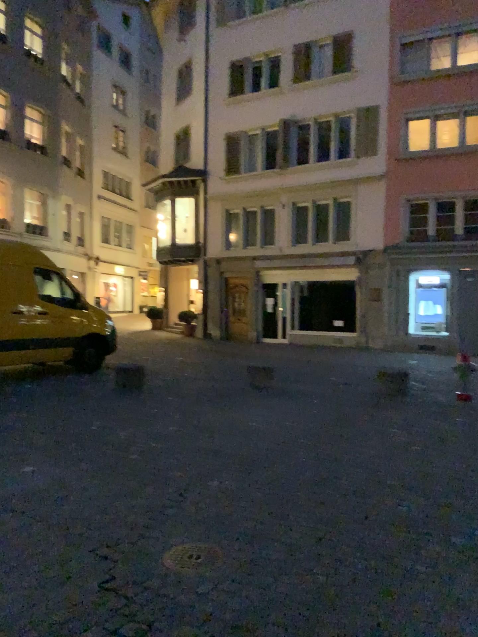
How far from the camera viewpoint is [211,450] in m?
4.83

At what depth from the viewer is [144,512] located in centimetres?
334

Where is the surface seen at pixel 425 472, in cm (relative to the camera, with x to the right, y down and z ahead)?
(152, 131, 428)

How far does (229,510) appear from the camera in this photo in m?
3.40

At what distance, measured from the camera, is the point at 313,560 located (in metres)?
2.75

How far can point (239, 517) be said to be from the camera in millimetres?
3287

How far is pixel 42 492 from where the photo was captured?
3688 millimetres

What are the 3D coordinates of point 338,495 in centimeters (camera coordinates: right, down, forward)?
(71, 130, 373)

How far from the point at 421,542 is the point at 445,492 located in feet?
3.19

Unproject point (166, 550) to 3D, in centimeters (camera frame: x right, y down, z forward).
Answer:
(-38, 128, 284)

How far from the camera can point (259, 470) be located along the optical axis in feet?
14.0

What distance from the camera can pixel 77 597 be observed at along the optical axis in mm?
2393

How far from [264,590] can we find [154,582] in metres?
0.52

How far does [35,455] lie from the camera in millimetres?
4512
